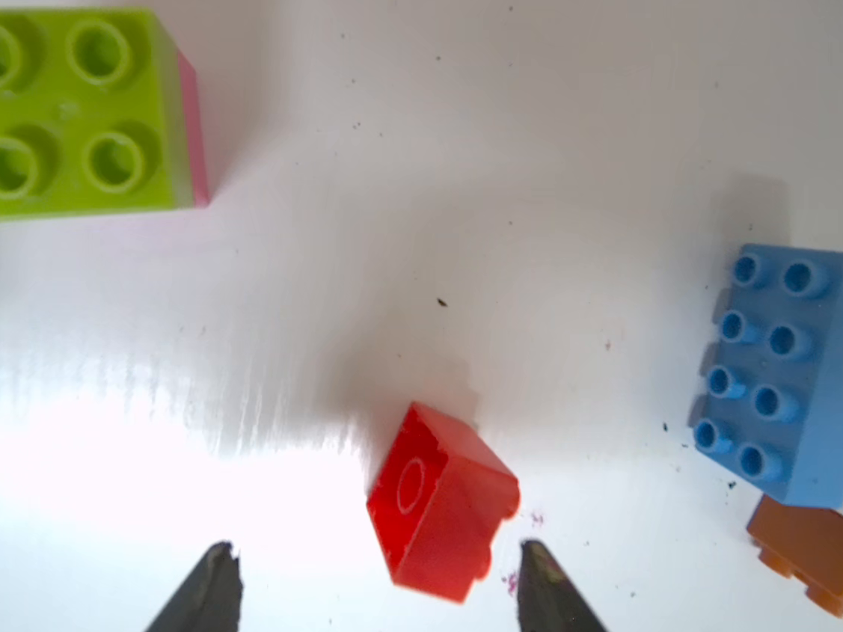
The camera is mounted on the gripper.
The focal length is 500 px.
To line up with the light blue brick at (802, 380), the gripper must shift right.
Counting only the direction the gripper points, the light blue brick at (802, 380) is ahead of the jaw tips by 5 centimetres.
